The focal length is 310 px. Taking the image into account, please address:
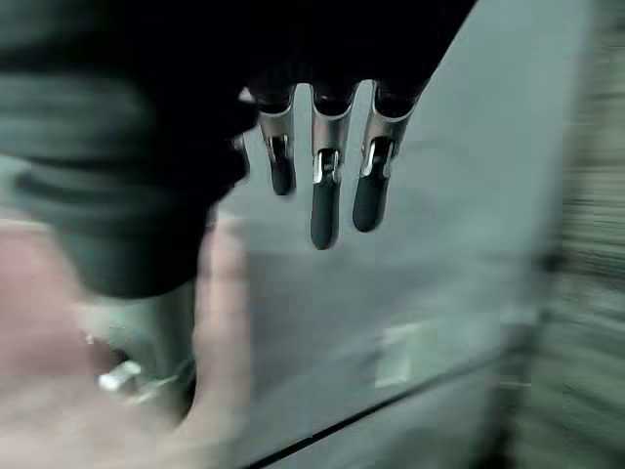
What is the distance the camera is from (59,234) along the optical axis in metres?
0.064

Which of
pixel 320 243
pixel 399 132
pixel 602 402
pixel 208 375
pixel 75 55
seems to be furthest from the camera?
pixel 602 402

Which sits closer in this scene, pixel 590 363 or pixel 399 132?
pixel 399 132

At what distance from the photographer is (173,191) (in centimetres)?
6.1

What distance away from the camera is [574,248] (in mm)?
592

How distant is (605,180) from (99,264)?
80.2cm

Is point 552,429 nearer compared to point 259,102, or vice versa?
point 259,102

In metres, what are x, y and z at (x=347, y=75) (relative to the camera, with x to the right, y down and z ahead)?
(0.012, -0.042, 0.075)

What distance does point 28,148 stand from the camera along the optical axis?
0.050 m

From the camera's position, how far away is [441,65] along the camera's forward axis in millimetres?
329

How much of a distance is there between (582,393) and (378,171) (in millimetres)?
753

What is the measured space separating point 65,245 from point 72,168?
0.022m

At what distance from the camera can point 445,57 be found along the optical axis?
329mm

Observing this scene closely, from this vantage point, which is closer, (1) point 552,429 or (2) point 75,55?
(2) point 75,55

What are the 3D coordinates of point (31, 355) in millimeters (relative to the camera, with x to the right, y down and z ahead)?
(-134, 54, 157)

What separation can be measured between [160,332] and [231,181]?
51 mm

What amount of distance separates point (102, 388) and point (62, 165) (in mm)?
162

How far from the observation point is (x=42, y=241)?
5.72 inches

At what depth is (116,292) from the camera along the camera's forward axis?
0.250 ft

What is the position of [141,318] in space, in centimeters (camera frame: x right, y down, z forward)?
(-4.2, 1.9, 8.5)

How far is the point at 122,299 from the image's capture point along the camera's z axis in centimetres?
7.8

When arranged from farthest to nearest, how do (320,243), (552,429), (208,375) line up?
(552,429) → (208,375) → (320,243)
